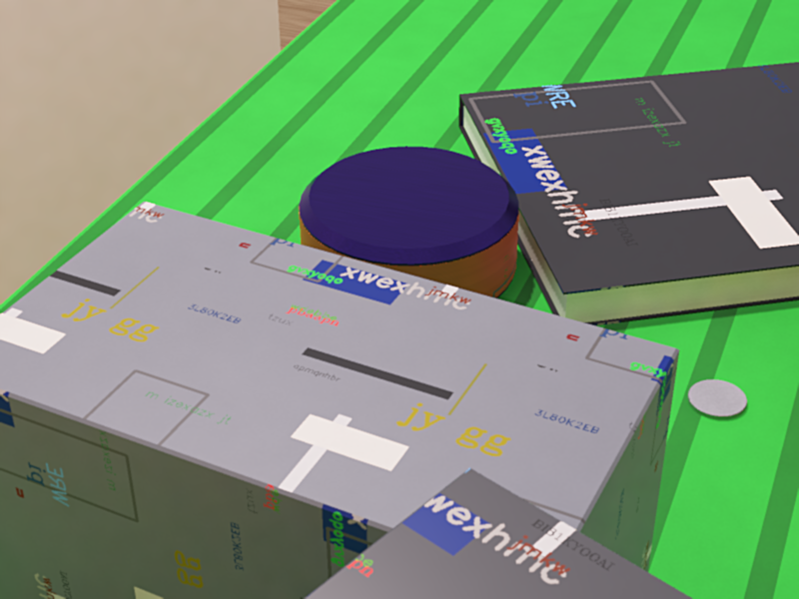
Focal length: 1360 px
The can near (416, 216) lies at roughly 51 centimetres from the camera.
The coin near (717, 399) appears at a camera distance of 47 centimetres.
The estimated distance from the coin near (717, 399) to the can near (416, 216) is 13 centimetres.
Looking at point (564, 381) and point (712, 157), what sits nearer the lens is point (564, 381).
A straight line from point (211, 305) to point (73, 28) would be 69 centimetres long.
